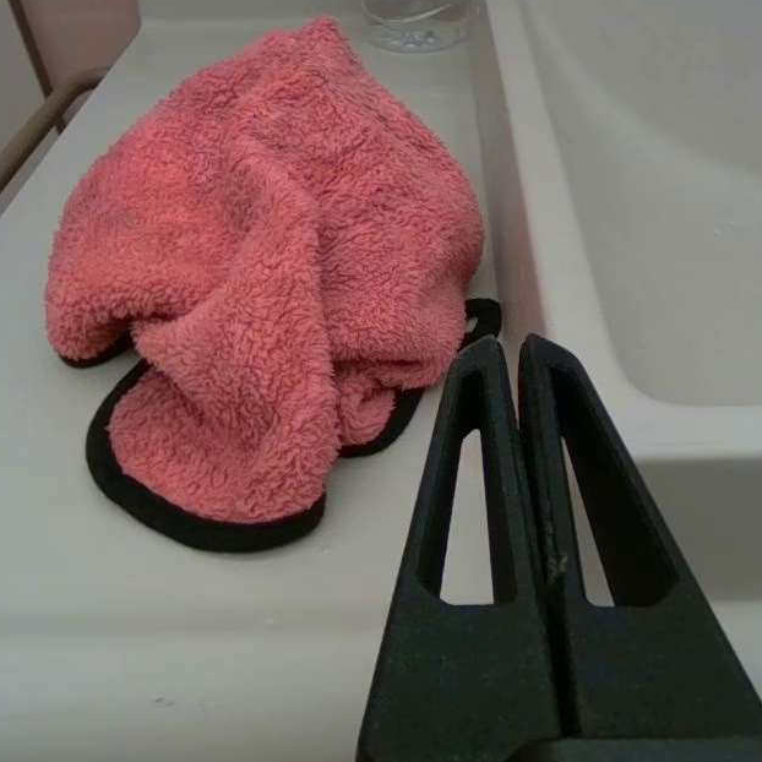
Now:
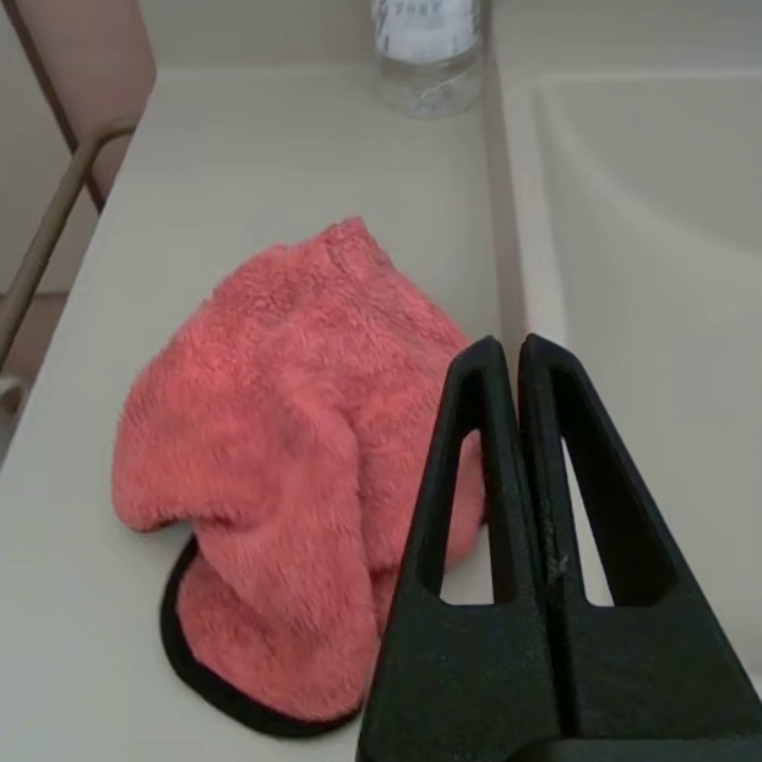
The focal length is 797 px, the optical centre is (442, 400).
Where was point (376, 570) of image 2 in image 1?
[339, 357]
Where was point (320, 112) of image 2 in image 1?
hidden
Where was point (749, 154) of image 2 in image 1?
[740, 70]
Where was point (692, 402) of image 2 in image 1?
[693, 299]
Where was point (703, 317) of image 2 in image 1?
[701, 231]
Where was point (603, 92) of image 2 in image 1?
[589, 1]
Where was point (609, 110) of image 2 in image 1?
[596, 21]
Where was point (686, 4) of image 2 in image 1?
out of view
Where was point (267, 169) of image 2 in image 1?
hidden
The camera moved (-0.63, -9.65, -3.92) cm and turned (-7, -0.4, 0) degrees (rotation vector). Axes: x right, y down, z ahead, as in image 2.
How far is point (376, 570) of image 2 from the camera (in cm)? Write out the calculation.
Match in image 1: (339, 357)
Lens distortion: small
Without the rotation = (339, 357) rotated by (7, 0.4, 0) degrees = (343, 258)
Shift in y = 258 - 570 = -312 px
Pixels from centre = 258 - 400 = -142 px
Depth = (focal length · move down - pixels from centre · move ahead) / shift = (797 · (-9.65) - (-142) · (-3.92)) / (-312) = (-7691.05 - 556.64) / (-312) = -8247.69 / (-312) = 26.4 cm
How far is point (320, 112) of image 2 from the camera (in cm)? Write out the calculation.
Match in image 1: hidden, so can't triangulate
Estimated depth ≈ 51.5 cm
